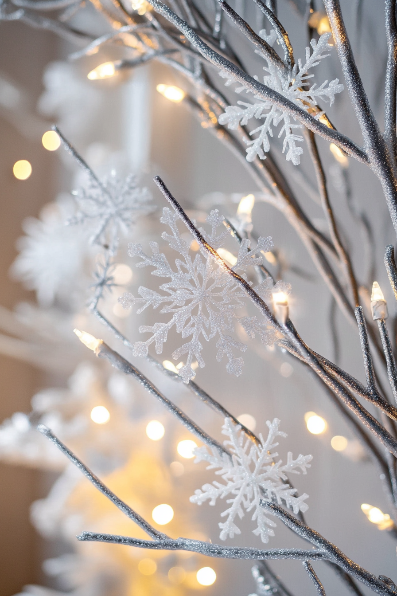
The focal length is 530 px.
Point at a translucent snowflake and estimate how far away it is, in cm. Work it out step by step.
Pixel: (199, 296)
Edges: (168, 209), (229, 372)
Size in pixels = sqrt((229 - 168)^2 + (372 - 209)^2) = 174 px
Physical size: about 10.0 cm
Depth = focal length * physical size / size in pixels = 530 * 10.0 / 174 = 30.5 cm
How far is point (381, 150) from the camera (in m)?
0.285
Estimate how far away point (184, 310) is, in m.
0.302
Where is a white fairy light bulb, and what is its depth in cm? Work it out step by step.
Pixel: (378, 303)
Edges: (375, 281), (380, 319)
Size in pixels = sqrt((380 - 375)^2 + (319 - 281)^2) = 38 px
Physical size: about 2.2 cm
Depth = focal length * physical size / size in pixels = 530 * 2.2 / 38 = 30.7 cm
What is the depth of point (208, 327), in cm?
30.4
